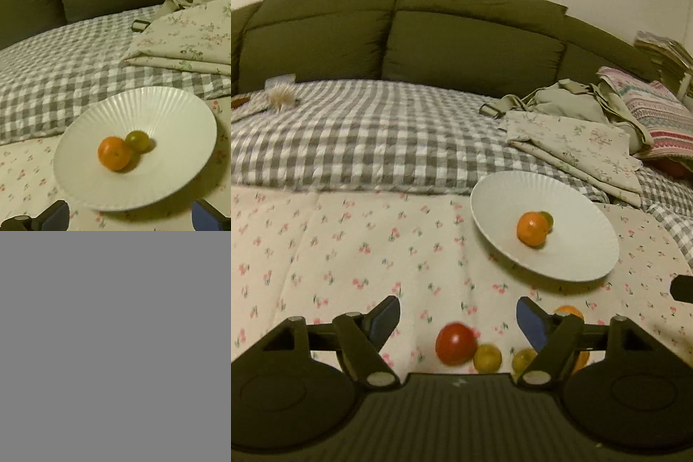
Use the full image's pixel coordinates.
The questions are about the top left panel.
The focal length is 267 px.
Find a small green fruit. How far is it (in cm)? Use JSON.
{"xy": [137, 140], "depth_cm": 34.4}
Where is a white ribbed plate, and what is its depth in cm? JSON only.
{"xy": [166, 105], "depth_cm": 37.5}
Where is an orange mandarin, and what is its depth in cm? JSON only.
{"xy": [115, 153], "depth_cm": 32.6}
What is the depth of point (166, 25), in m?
0.502
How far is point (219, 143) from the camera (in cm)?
32.9
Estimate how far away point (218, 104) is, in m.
0.352
